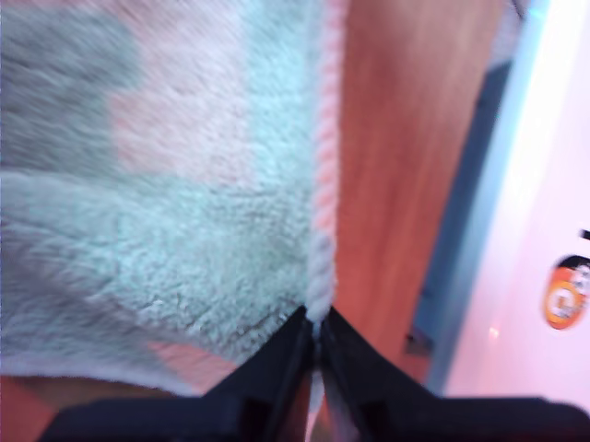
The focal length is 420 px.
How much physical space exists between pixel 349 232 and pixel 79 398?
0.15 metres

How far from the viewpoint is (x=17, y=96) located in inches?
6.56

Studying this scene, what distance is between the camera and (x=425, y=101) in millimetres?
227

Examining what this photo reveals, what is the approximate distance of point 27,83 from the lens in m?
0.17

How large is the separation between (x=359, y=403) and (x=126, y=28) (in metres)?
0.17

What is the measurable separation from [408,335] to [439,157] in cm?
10.3

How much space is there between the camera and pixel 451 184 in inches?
9.34

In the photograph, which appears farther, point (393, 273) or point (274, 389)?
point (393, 273)

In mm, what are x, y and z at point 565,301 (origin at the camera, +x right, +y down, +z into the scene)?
(163, 47, 259)

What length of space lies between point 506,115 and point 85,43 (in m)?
0.23

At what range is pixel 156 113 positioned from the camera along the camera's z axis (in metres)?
0.18

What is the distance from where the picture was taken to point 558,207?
0.25 meters

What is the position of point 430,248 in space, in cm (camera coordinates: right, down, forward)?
(7.4, 1.3, 23.7)

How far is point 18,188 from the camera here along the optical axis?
172 mm

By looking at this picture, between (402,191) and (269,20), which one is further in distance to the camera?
(402,191)

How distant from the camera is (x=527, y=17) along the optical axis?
254 millimetres

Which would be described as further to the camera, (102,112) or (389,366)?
(102,112)
